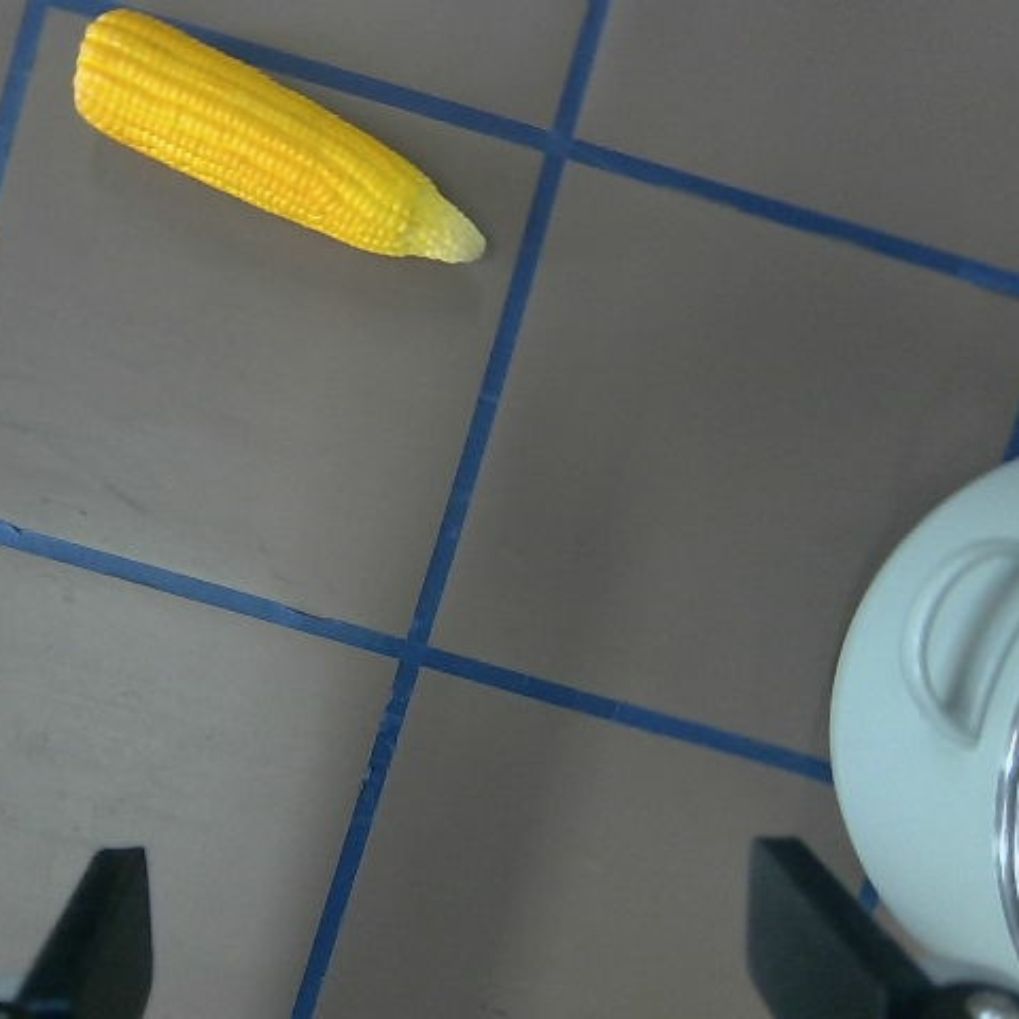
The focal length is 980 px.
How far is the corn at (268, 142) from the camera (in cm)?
39.6
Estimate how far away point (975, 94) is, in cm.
44.1
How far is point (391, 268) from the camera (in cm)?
44.1
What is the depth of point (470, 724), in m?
0.45
